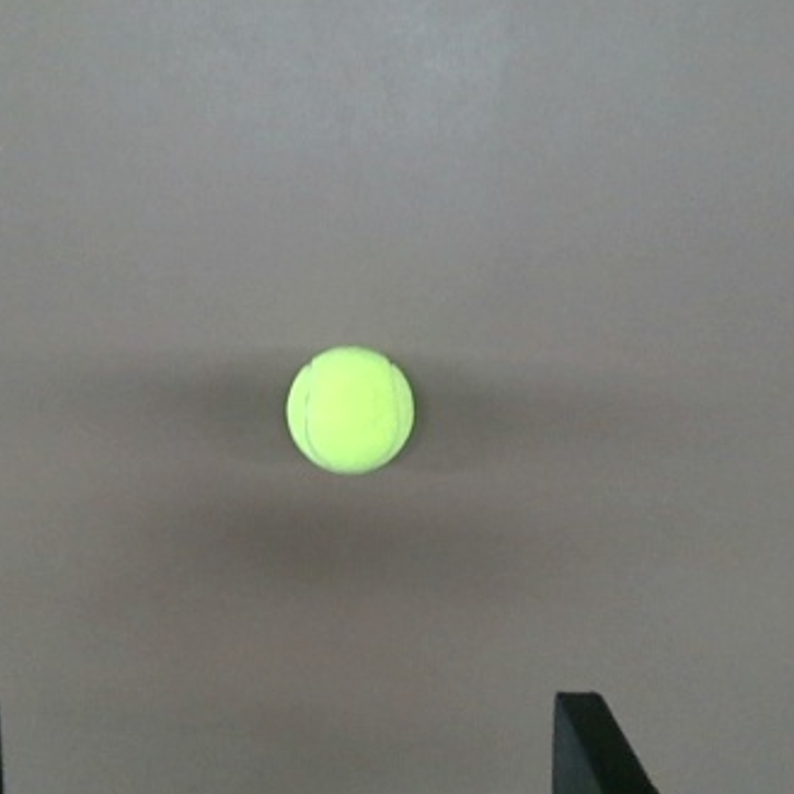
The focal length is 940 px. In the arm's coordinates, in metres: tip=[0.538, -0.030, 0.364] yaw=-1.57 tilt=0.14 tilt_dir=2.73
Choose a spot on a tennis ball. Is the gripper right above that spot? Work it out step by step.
Tennis ball: at (349, 398)
Where the gripper would land: (357, 326)
Gap right in the image ≈ -0.002 m
Gap up in the image ≈ -0.026 m
Image right, in the arm's axes = (cos(yaw), sin(yaw)) = (cos(-1.57), sin(-1.57)) = (0.001, -1.000)
Image up, in the arm's axes = (-sin(yaw), cos(yaw)) = (1.000, 0.001)
Move = gap right * image right + gap up * image up = -0.002 * (0.001, -1.000) + (-0.026) * (1.000, 0.001) = (-0.026, 0.002) m
Target = tip + move = (0.538, -0.030) + (-0.026, 0.002) = (0.512, -0.028) m
Distance to move = sqrt((-0.026)^2 + 0.002^2) = 0.026 m
Lined up (within 0.02 m)? 0.026 >= 0.02, so no
